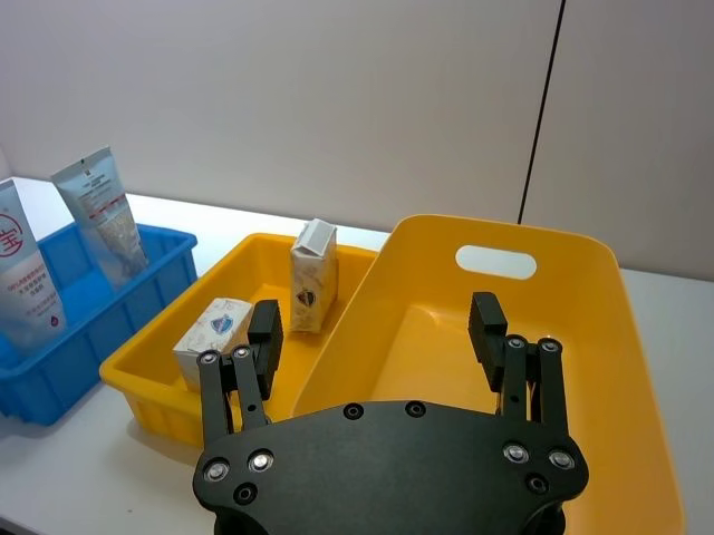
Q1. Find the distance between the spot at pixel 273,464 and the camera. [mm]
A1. The spot at pixel 273,464 sits about 111 mm away.

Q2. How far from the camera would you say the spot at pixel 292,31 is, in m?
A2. 0.508 m, roughly.

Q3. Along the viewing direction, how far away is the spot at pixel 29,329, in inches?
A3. Around 15.0 in.

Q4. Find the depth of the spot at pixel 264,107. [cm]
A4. 57.7 cm.

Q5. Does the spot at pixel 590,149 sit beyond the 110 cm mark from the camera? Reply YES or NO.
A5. NO

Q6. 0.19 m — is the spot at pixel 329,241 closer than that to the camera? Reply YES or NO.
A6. NO

